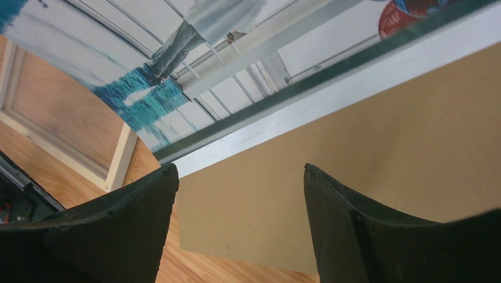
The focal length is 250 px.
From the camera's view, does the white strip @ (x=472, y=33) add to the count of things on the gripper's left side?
No

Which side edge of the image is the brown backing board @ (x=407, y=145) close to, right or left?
Right

